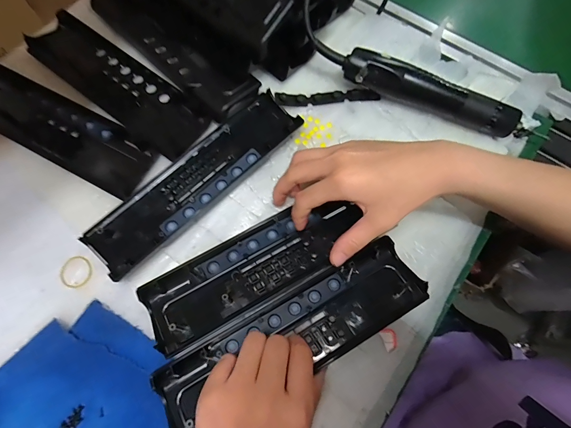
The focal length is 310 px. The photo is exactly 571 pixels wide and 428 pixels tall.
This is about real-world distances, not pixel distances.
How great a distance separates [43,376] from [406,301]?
330 millimetres

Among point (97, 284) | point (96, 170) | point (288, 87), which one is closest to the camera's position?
point (97, 284)

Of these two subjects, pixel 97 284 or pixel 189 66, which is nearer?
pixel 97 284

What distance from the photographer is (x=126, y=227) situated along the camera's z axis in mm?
316

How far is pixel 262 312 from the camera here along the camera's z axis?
0.29 meters

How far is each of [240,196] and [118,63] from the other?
9.09 inches

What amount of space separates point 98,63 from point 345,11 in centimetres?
32.2

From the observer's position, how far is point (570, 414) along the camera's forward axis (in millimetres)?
198

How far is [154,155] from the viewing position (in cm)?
33.8

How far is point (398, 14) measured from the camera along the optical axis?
43.6 centimetres

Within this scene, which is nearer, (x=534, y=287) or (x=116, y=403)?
(x=116, y=403)

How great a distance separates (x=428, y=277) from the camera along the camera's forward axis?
0.31 metres

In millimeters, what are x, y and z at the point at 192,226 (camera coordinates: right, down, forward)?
(-95, 13, 324)

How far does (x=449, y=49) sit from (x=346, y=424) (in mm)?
447

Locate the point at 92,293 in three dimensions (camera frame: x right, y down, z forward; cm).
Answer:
(-18.4, 7.6, 30.1)

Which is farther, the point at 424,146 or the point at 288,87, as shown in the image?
the point at 288,87

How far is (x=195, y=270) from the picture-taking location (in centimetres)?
30.6

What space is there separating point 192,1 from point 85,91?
0.16 m

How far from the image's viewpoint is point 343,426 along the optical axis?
0.27 meters

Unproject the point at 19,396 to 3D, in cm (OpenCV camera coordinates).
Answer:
(-22.7, 15.6, 26.8)

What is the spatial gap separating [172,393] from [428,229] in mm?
285

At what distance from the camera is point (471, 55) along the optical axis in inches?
15.92

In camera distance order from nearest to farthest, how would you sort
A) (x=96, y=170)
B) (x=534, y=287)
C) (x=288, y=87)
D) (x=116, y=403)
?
(x=116, y=403) < (x=96, y=170) < (x=288, y=87) < (x=534, y=287)
